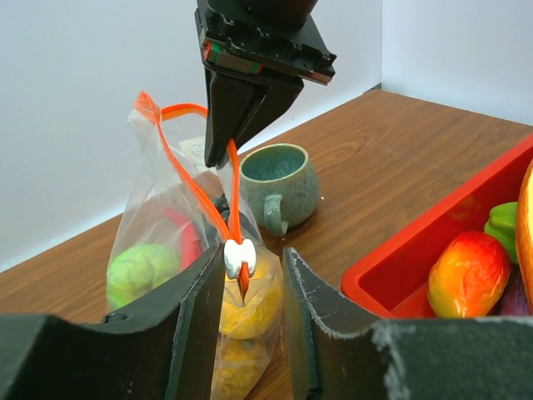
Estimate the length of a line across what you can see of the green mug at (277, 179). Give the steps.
Physical span ≈ 12.0 cm
Edges: (261, 147), (299, 223)
Span in the image = √((299 − 261)² + (223 − 147)²) = 85 px
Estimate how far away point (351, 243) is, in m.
0.40
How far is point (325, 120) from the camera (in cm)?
67.4
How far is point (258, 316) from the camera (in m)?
0.24
